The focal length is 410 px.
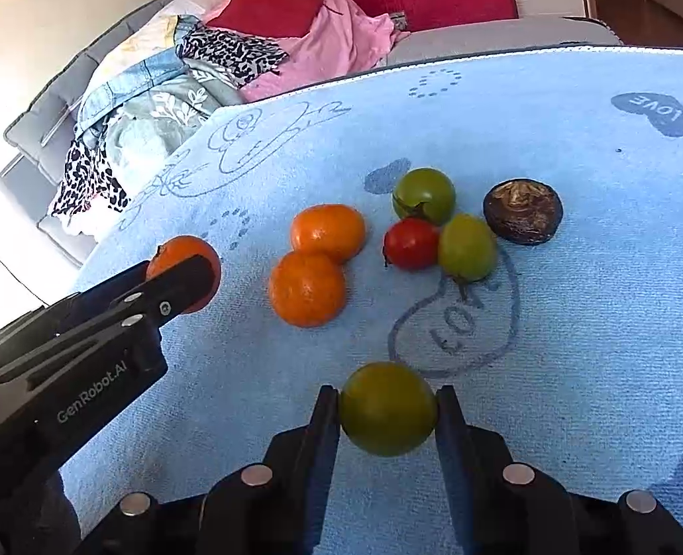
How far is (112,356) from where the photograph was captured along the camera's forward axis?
9.7 centimetres

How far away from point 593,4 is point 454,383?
3.469 meters

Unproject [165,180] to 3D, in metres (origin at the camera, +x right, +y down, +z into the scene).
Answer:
(-0.205, -0.112, 0.431)

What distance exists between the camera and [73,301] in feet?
0.518

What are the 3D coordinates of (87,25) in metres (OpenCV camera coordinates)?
(-1.296, -1.251, 1.437)

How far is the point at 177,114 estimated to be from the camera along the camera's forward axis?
0.902m

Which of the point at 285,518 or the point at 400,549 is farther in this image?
the point at 400,549

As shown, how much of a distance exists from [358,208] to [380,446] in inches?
6.92

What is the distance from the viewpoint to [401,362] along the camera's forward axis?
176mm

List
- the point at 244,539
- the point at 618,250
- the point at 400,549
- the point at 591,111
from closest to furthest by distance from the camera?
the point at 244,539
the point at 400,549
the point at 618,250
the point at 591,111

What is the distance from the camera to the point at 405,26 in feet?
8.218

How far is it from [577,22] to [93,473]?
7.423 ft

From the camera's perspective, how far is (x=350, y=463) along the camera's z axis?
153mm

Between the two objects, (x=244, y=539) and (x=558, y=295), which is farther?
(x=558, y=295)

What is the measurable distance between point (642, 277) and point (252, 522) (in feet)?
0.604

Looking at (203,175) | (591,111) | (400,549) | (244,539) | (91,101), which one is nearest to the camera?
(244,539)

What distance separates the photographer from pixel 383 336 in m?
0.189

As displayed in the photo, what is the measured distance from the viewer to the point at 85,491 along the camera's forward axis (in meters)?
0.186

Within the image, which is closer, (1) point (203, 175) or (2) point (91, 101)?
(1) point (203, 175)

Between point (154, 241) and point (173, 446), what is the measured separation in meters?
0.208

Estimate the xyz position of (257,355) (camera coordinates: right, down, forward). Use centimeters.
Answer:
(-4.5, 4.0, 20.8)

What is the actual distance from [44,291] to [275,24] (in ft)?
4.823

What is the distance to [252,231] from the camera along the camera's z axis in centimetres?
28.4
